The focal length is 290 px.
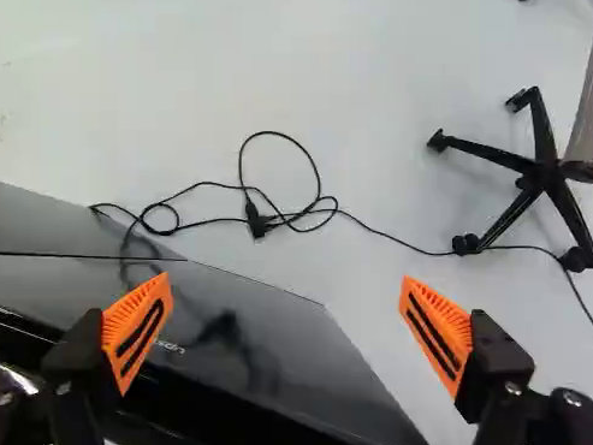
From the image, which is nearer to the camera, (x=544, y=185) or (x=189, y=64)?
(x=544, y=185)

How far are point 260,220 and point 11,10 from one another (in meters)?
1.382

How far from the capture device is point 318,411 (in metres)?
0.202

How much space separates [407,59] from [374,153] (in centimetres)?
40.6

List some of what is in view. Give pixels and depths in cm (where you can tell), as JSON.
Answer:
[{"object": "wheeled chair", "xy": [545, 172], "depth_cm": 87.8}, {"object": "black cord", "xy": [282, 214]}]

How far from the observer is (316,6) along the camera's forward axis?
113.2 centimetres

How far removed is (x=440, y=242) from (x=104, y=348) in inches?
41.66

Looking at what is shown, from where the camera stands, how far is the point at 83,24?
1091 millimetres

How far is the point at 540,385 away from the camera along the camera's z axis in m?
0.929

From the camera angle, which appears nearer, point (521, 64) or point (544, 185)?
point (544, 185)

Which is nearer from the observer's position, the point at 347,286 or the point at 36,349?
the point at 36,349

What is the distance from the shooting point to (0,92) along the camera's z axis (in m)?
1.039

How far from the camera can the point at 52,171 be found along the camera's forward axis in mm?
996

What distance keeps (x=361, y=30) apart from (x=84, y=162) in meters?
1.157

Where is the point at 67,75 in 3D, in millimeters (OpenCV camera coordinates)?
(-881, -568, 1055)

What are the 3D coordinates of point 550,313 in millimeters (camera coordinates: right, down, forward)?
(843, 303, 973)

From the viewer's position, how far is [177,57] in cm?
108.0

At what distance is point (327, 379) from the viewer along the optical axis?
0.277 metres
